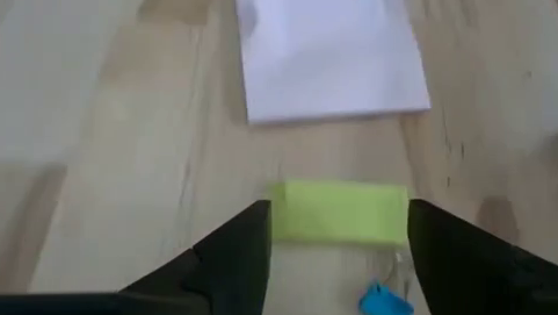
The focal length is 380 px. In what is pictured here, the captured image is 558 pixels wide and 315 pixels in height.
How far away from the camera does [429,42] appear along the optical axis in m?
0.170

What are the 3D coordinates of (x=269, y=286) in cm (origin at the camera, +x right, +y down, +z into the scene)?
(-0.3, 4.0, 11.9)

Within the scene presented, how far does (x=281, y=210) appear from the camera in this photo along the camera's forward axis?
0.126 metres

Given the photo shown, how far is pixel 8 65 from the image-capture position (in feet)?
0.490

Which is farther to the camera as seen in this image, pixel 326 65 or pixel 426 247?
pixel 326 65

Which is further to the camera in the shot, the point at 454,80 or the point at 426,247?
the point at 454,80

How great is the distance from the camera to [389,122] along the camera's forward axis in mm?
149

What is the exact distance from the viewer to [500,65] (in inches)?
6.58

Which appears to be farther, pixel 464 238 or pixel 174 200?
pixel 174 200

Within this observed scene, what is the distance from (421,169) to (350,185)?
0.030 metres

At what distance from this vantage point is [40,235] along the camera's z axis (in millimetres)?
122

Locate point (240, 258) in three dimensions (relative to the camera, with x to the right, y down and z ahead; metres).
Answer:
(-0.007, 0.019, 0.073)

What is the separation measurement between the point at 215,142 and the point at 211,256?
0.074 m

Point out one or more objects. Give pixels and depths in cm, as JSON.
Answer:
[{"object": "tiny blue clip", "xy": [385, 306], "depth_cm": 11.5}]

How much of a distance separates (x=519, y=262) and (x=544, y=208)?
0.093m

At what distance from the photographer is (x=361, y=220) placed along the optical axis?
0.129 m

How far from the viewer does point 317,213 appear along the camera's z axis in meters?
0.128

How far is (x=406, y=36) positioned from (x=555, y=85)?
0.076 metres
